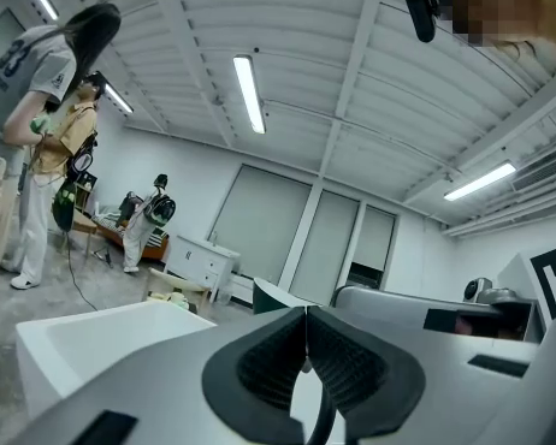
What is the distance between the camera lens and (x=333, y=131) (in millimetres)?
2156

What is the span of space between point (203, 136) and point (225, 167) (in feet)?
3.000

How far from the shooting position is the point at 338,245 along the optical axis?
10.651 feet

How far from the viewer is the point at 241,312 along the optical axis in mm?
2724

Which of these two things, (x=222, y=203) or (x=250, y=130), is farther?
(x=222, y=203)

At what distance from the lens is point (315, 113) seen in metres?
1.903

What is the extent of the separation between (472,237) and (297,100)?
4135mm

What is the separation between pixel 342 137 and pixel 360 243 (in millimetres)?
1990

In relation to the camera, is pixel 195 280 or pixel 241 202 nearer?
pixel 195 280

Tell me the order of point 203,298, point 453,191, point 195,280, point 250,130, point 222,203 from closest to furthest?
point 203,298 → point 453,191 → point 195,280 → point 250,130 → point 222,203

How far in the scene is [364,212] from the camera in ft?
10.792

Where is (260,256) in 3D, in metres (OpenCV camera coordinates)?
(-0.327, 0.634, 3.354)

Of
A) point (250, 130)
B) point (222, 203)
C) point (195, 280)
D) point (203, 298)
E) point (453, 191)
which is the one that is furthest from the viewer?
point (222, 203)

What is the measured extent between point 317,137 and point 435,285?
362.8cm

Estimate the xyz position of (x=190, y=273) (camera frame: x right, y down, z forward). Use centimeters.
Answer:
(-138.7, 80.2, 275.2)

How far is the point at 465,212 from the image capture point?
2.456 metres

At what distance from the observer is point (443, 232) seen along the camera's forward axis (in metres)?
2.845

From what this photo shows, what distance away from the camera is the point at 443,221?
2.796m

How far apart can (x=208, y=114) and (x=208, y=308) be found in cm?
328.0

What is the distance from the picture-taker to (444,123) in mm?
1372

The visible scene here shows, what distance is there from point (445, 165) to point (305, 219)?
7.874 ft

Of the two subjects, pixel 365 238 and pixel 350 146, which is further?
pixel 365 238

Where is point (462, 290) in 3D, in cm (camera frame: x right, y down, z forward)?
(346.7, 135.7, 231.8)
